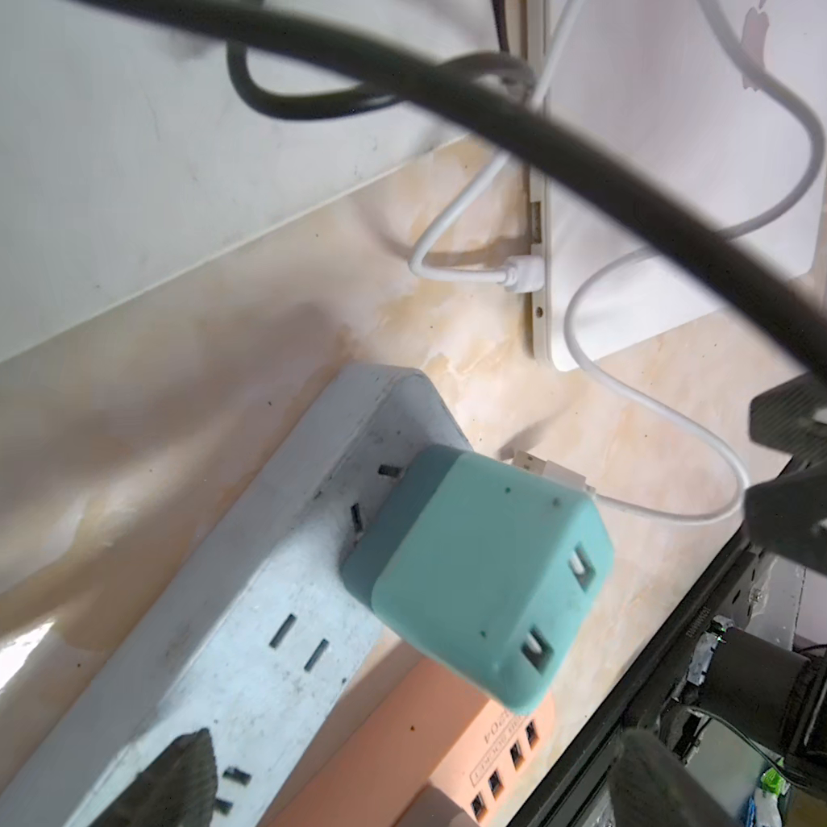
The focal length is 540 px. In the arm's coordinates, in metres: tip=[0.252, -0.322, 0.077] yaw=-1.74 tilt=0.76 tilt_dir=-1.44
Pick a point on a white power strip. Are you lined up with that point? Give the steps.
White power strip: at (252, 639)
Going straight down, the gripper lands at: (290, 664)
Error right in the picture ≈ -0.009 m
Error up in the picture ≈ 0.010 m
Picture right, in the arm's axes = (cos(yaw), sin(yaw)) = (cos(-1.74), sin(-1.74)) = (-0.168, -0.986)
Picture up, in the arm's axes = (-sin(yaw), cos(yaw)) = (0.986, -0.168)
Move = error right × picture right + error up × picture up = -0.009 × (-0.168, -0.986) + 0.010 × (0.986, -0.168) = (0.011, 0.007) m
Target = tip + move = (0.252, -0.322) + (0.011, 0.007) = (0.263, -0.315) m
Length of the move = √(0.011² + 0.007²) = 0.013 m
Lined up (within 0.02 m)? 0.013 < 0.02, so yes
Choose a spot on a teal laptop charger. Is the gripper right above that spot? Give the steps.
Teal laptop charger: at (478, 563)
Going straight down, the gripper lands at: (290, 664)
Error right in the picture ≈ 0.025 m
Error up in the picture ≈ 0.027 m
Picture right, in the arm's axes = (cos(yaw), sin(yaw)) = (cos(-1.74), sin(-1.74)) = (-0.168, -0.986)
Picture up, in the arm's axes = (-sin(yaw), cos(yaw)) = (0.986, -0.168)
Move = error right × picture right + error up × picture up = 0.025 × (-0.168, -0.986) + 0.027 × (0.986, -0.168) = (0.022, -0.029) m
Target = tip + move = (0.252, -0.322) + (0.022, -0.029) = (0.274, -0.351) m
Length of the move = √(0.022² + (-0.029)²) = 0.036 m
Lined up (within 0.02 m)? 0.036 ≥ 0.02, so no
